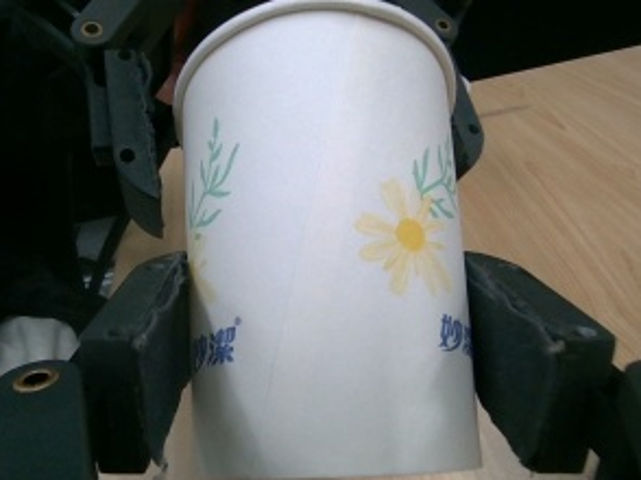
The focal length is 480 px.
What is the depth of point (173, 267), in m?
0.087
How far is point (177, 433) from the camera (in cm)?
26.5
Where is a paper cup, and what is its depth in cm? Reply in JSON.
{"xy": [334, 393], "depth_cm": 7.1}
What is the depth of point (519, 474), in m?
0.220
